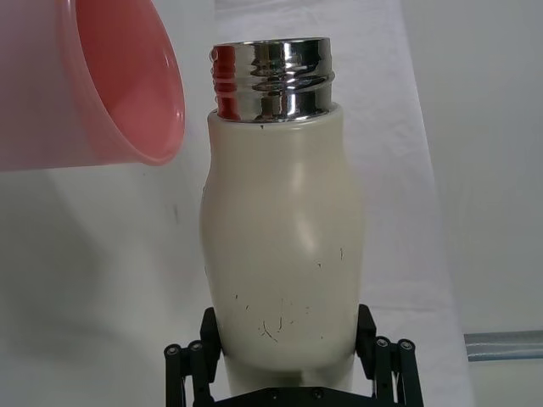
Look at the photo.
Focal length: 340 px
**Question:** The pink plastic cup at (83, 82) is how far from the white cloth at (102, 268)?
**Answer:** ~149 mm

